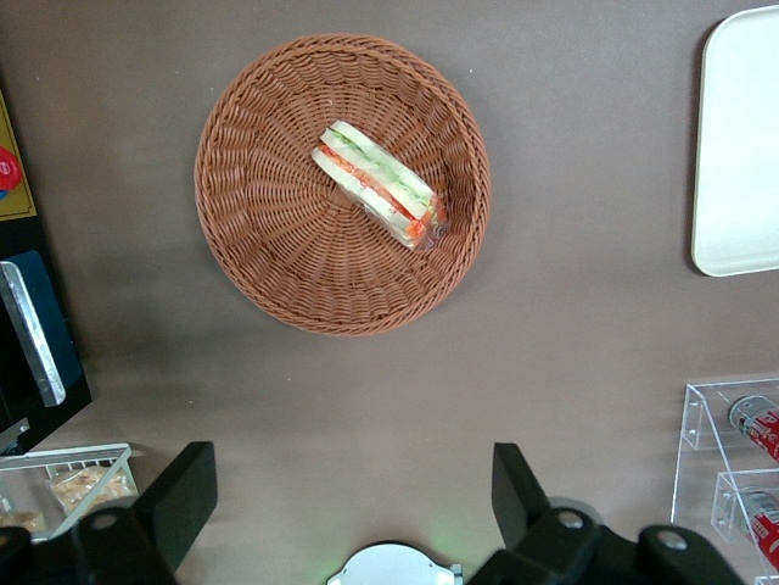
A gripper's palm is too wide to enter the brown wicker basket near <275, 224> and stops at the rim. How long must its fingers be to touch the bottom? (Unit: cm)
4.6 centimetres
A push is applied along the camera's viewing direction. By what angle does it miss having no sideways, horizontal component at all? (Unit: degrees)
18 deg
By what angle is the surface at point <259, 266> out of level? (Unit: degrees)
57 deg
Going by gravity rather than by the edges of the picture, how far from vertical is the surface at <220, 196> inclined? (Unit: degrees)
38 deg
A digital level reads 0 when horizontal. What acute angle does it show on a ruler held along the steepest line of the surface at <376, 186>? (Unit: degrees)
40 deg
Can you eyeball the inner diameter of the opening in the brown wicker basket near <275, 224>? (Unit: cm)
26.9 centimetres
